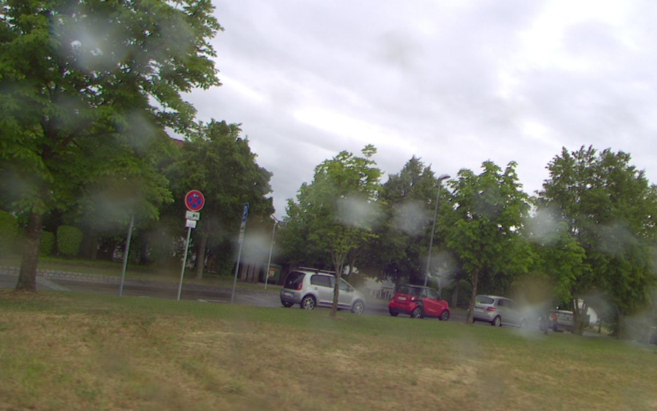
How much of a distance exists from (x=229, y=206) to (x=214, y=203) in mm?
944

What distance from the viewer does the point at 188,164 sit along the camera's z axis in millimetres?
25780

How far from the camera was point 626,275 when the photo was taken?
27105 mm

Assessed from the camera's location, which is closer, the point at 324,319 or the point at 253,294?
the point at 324,319

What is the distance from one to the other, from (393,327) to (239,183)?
1063 centimetres

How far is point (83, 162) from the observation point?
12277mm

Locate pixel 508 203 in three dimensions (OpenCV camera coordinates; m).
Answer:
(7.51, -0.08, 22.96)

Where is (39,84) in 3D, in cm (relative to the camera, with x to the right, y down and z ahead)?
(-575, -228, 1235)

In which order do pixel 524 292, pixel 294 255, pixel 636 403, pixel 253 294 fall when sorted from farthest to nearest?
pixel 524 292
pixel 294 255
pixel 253 294
pixel 636 403

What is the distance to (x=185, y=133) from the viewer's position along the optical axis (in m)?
13.5

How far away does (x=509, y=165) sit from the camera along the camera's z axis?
24025mm

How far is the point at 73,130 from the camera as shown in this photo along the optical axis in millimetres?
13135

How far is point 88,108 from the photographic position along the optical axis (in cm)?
1229

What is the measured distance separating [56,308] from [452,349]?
8.58 metres

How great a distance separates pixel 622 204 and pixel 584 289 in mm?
4599

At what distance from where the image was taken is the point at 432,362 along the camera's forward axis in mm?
10162

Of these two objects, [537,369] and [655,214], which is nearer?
[537,369]

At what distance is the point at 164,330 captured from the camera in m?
9.77

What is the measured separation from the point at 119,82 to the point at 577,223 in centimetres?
2341

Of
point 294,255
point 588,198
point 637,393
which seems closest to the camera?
point 637,393

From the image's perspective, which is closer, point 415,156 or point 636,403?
point 636,403

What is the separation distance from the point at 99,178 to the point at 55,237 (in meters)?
23.9

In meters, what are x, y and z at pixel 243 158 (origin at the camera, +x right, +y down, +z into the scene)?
(-3.67, -1.95, 25.70)
